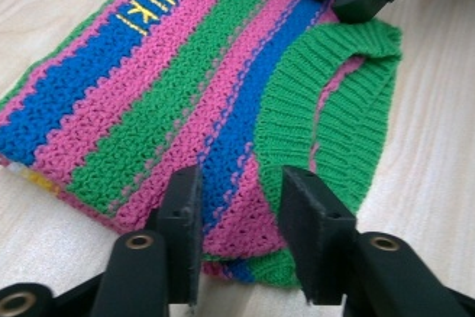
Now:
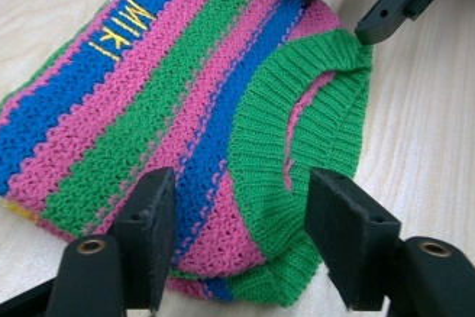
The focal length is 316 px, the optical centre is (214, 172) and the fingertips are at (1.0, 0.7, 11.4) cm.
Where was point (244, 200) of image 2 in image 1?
[269, 184]
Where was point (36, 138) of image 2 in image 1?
[63, 110]
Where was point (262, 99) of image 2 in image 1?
[291, 79]
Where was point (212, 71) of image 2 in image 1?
[240, 50]
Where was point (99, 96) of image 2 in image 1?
[126, 70]
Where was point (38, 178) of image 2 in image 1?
[64, 151]
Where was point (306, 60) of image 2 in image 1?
[336, 42]
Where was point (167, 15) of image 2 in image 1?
out of view
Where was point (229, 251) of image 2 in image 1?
[252, 233]
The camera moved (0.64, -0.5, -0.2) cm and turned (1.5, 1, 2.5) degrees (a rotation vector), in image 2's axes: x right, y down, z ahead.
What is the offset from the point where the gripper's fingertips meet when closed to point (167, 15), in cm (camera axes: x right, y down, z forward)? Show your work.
Same point in image 1: out of view, so can't triangulate
Depth: about 14.4 cm
Right of the camera = (x - centre x) * depth / focal length = (167 - 214) * 14.4 / 316 = -2.1 cm
Down from the camera = (y - centre y) * depth / focal length = (15 - 172) * 14.4 / 316 = -7.2 cm
From the fingertips = (right, down, depth) - fingertips = (-2.1, -7.2, 14.4) - (1.0, 0.7, 11.4) = (-3.1, -7.9, 3.0) cm
Between the fingers? no
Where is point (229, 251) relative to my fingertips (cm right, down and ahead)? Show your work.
Same point in image 1: (252, 233)
Lens distortion: small
With the camera's turn undone = (252, 233) rotated by (-1.5, -1, -2.5) degrees = (249, 240)
Shift in x = 249 - 229 = 20 px
Pixels from centre = 249 - 214 = 35 px
Depth = (focal length * move right - pixels from centre * move ahead) / shift = (316 * 0.64 - 35 * (-0.2)) / 20 = (202.24 - (-7)) / 20 = 209.24 / 20 = 10.5 cm
Right of the camera = (x - centre x) * depth / focal length = (229 - 214) * 10.5 / 316 = 0.5 cm
Down from the camera = (y - centre y) * depth / focal length = (251 - 172) * 10.5 / 316 = 2.6 cm
From the fingertips = (right, down, depth) - fingertips = (0.5, 2.6, 10.5) - (1.0, 0.7, 11.4) = (-0.5, 1.9, -0.9) cm
Between the fingers? maybe
